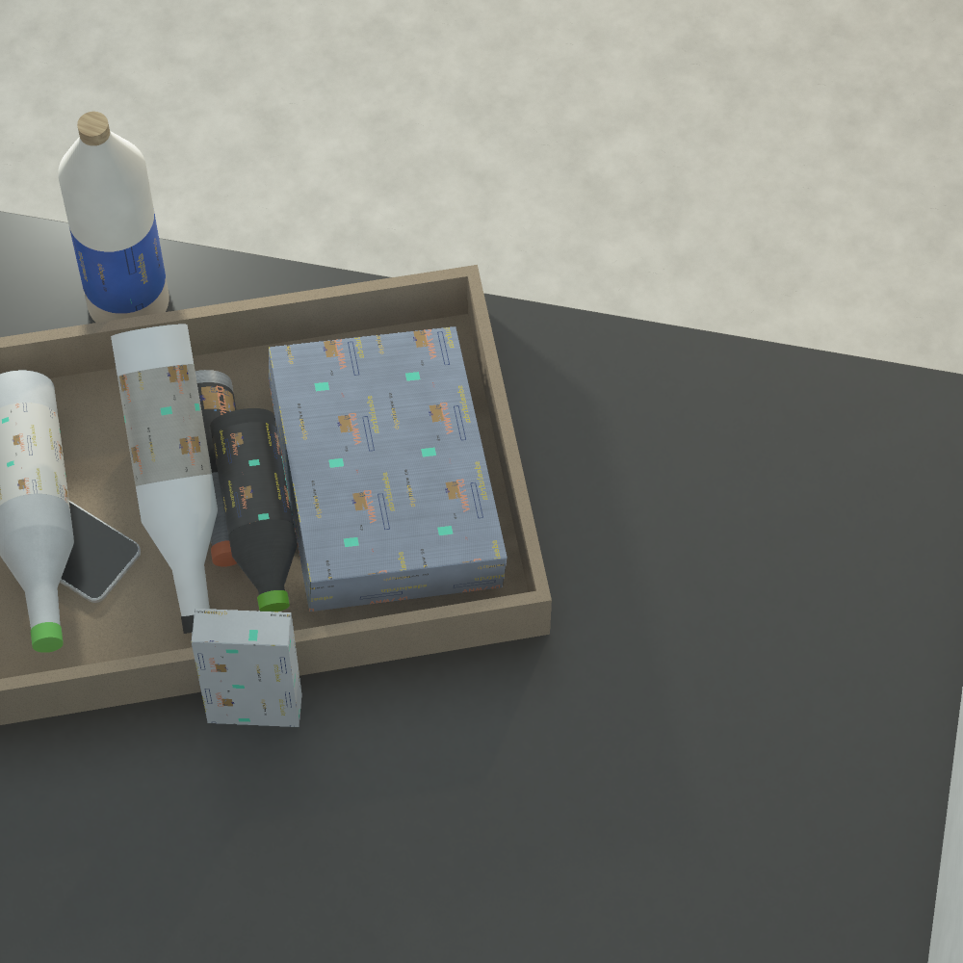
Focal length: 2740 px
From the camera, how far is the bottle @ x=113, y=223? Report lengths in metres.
2.74 m
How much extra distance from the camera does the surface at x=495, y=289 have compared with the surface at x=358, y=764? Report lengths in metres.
1.30 m
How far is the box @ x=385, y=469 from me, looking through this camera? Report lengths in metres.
2.73 m
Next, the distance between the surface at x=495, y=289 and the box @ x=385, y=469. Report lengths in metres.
1.27 m
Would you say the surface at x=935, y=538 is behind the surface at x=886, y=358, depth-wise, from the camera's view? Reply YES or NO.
NO
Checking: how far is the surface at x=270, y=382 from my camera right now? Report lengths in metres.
2.83 m
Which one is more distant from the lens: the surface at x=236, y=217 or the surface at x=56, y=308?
the surface at x=236, y=217
